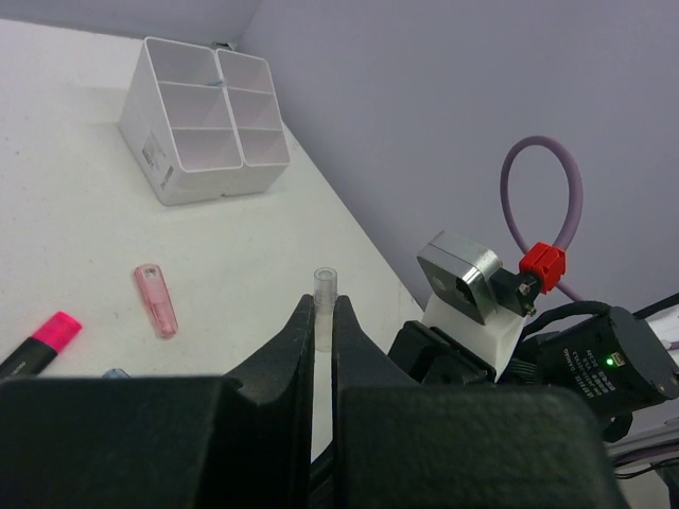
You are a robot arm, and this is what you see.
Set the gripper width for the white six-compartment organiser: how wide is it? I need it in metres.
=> 0.220
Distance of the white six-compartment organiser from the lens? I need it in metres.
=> 0.498
